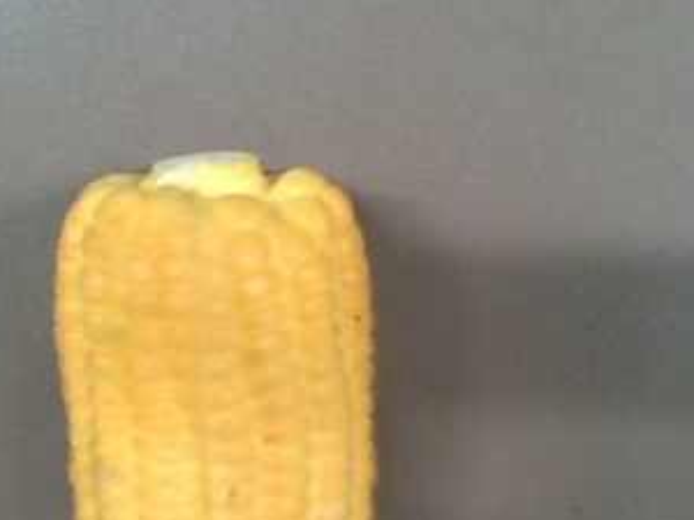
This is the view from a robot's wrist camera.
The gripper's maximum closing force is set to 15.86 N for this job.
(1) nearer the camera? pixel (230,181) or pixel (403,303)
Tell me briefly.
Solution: Should be pixel (230,181).
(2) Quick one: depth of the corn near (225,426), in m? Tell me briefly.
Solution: The corn near (225,426) sits about 0.130m away.
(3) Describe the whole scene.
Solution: A yellow-orange corn cob without its husk is at the lower left, with its pale stem end pointing up and the rest running out of the bottom of the view. The surface around it is plain grey, with a soft shadow to the right. Nothing else stands out in the scene.
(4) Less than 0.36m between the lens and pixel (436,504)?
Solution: yes
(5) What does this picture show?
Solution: It shows an ear of yellow-orange corn, partly cut off by the bottom edge of the photo, against a plain grey surface.
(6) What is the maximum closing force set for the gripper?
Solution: The maximum closing force is 15.86 N.
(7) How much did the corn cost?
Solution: Can't tell from the photo.
